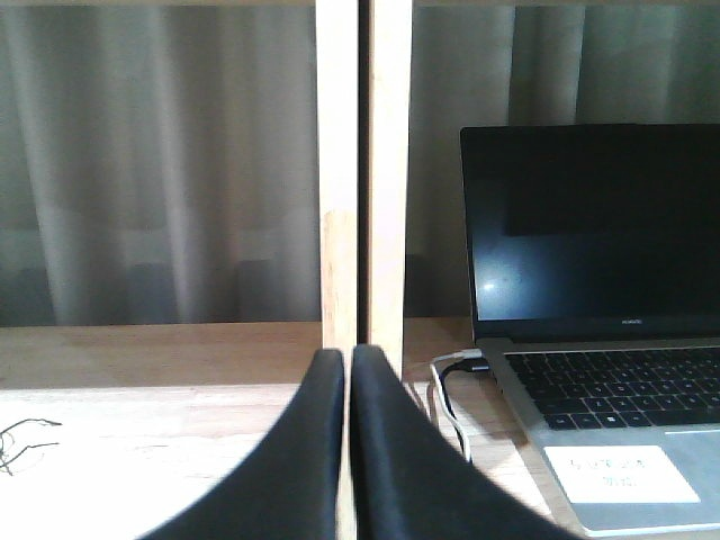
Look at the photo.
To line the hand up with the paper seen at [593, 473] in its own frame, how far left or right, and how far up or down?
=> To center the paper seen at [593, 473] on the tool axis, the gripper moves 16.4 cm to the right and 19.8 cm down.
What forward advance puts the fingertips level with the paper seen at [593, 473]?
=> Only counting the approach direction, the paper seen at [593, 473] is forward of the fingertip plane by 17.7 cm.
